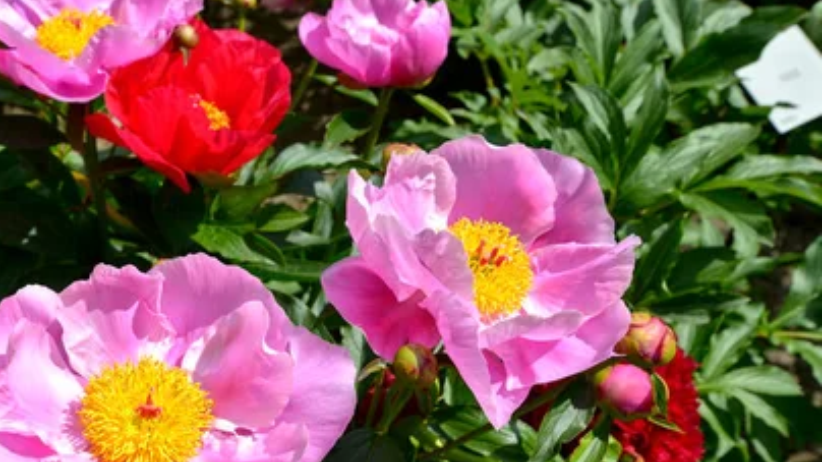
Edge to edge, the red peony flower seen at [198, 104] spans ninety millimetres.
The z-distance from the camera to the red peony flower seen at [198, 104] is six hundred seventy-four millimetres.
